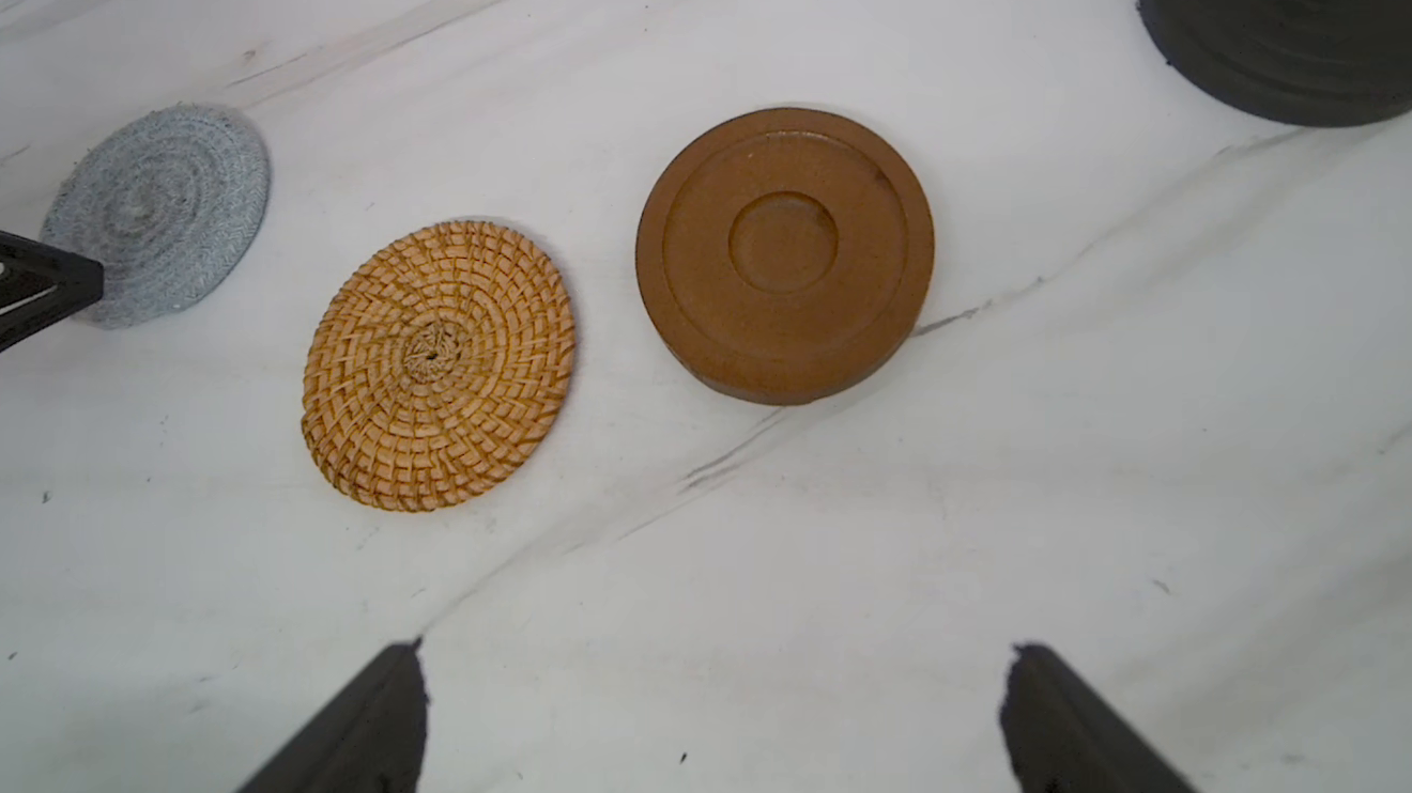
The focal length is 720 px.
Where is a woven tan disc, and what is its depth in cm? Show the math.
Position in the image: (441, 351)
Edges: (402, 510), (475, 221)
Size in pixels = sqrt((475 - 402)^2 + (510 - 221)^2) = 298 px
Real size: about 10.5 cm
Depth = focal length * real size / size in pixels = 720 * 10.5 / 298 = 25.4 cm
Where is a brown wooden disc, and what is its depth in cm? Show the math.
Position in the image: (783, 230)
Edges: (662, 336), (911, 171)
Size in pixels = sqrt((911 - 662)^2 + (336 - 171)^2) = 299 px
Real size: about 10.7 cm
Depth = focal length * real size / size in pixels = 720 * 10.7 / 299 = 25.8 cm
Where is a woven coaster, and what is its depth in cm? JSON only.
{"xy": [163, 199], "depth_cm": 32.5}
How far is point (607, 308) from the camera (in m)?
0.273
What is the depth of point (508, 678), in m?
0.225
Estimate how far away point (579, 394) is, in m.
0.260
